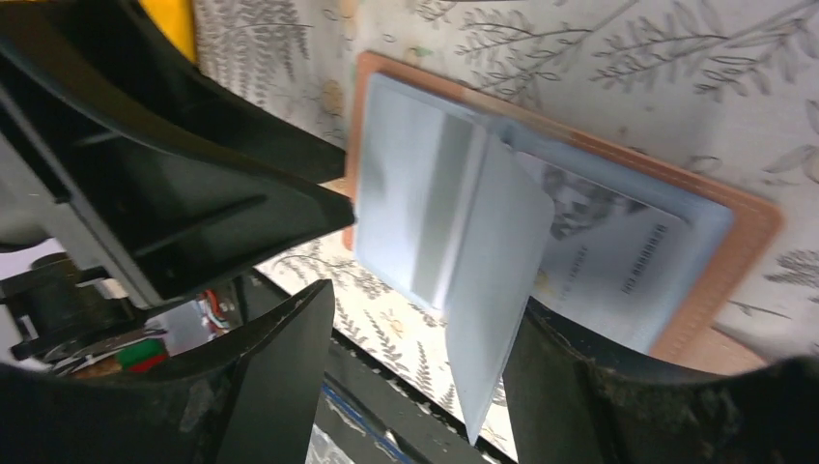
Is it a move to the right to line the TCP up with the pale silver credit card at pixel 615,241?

yes

